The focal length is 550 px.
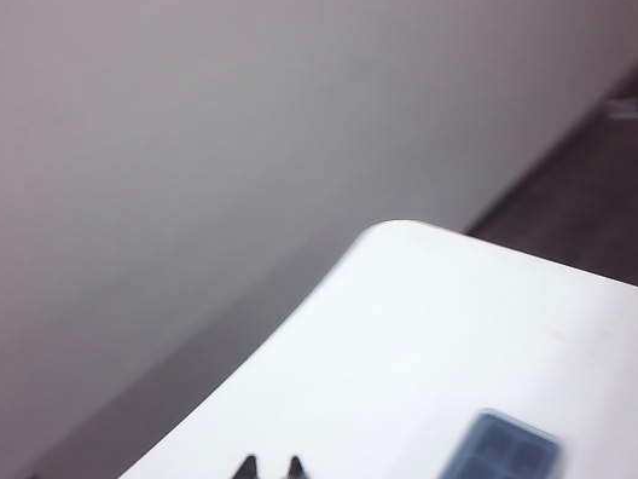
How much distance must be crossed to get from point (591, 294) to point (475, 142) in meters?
0.94

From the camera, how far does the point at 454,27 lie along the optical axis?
3.866ft

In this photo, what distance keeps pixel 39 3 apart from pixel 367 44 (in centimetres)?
57.4

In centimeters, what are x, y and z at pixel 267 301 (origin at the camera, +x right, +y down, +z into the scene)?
(-10.0, 12.1, 106.1)

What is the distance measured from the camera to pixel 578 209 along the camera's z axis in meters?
1.75

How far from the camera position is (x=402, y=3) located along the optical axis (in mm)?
1032

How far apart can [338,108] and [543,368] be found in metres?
0.65

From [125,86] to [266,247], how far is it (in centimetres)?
40.4

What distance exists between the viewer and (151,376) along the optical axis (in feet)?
2.94

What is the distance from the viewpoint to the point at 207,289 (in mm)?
929

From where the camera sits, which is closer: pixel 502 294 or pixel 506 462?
pixel 506 462

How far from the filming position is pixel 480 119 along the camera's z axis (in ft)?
4.62

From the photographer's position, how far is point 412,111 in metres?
1.18

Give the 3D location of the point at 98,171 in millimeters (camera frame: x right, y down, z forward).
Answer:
(-281, -87, 707)

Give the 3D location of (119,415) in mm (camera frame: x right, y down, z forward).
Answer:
(-318, 280, 875)

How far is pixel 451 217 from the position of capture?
1.51 m

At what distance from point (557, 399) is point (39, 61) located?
24.52 inches

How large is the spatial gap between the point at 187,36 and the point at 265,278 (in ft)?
1.51

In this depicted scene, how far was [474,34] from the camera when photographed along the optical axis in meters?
1.24

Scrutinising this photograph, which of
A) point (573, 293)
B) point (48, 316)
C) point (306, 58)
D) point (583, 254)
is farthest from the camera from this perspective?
point (583, 254)

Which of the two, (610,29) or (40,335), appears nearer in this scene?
(40,335)

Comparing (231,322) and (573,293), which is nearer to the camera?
(573,293)

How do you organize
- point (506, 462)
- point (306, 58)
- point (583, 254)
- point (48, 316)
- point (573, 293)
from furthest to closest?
point (583, 254), point (306, 58), point (48, 316), point (573, 293), point (506, 462)
